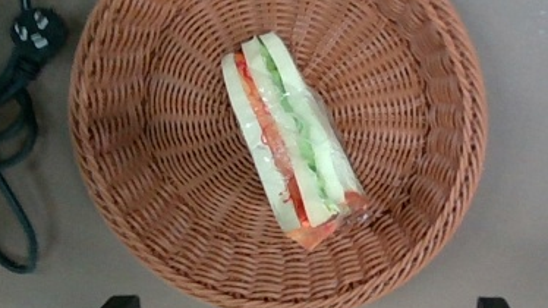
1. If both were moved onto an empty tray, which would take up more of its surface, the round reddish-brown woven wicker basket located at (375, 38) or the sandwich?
The round reddish-brown woven wicker basket
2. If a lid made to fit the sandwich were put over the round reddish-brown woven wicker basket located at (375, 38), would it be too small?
Yes
